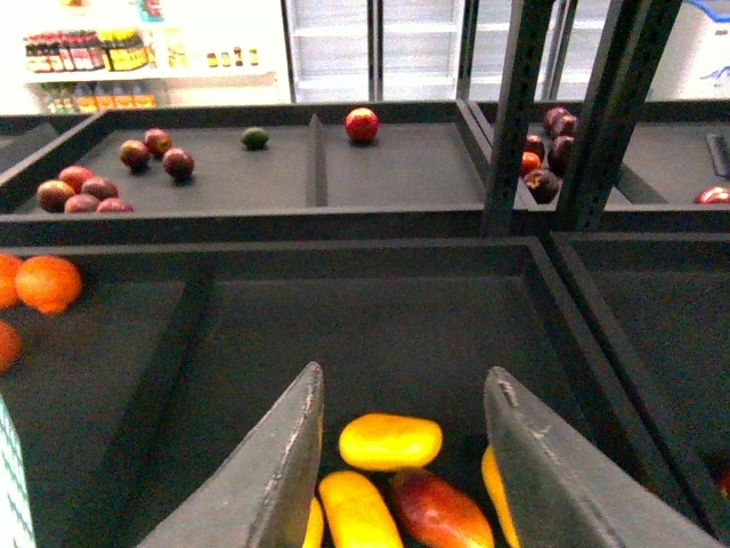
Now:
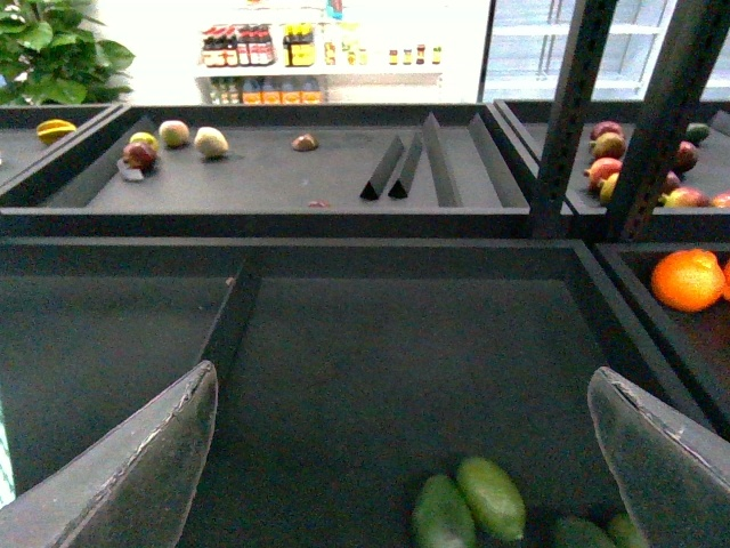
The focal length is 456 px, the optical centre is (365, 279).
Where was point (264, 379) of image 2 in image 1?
hidden
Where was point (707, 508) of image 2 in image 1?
on the gripper
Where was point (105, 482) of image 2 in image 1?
on the gripper
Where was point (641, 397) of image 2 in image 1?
on the gripper
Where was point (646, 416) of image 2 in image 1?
on the gripper
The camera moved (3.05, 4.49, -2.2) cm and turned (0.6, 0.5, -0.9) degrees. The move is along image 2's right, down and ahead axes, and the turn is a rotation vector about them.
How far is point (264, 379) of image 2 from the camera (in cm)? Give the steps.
In image 1: hidden, so can't triangulate
Depth ≈ 64.7 cm
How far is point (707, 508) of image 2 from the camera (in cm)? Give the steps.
In image 1: it moves with the camera, so can't triangulate
Depth ≈ 7.0 cm
